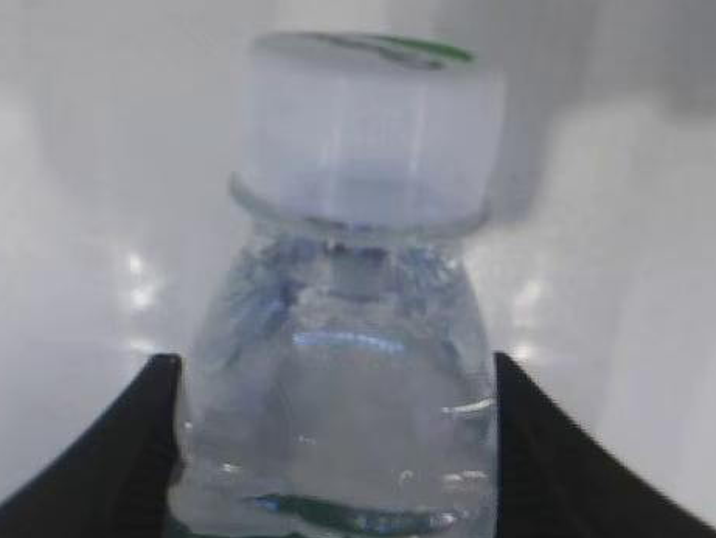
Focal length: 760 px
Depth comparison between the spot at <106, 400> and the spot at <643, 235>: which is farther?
spot at <106, 400>
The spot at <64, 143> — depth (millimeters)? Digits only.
148
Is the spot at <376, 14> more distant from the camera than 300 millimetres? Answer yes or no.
No
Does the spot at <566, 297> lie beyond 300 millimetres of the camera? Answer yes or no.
No
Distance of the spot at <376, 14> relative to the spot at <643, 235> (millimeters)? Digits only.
67
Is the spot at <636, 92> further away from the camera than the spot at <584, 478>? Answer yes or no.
Yes
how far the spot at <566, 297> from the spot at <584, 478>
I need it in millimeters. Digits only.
78
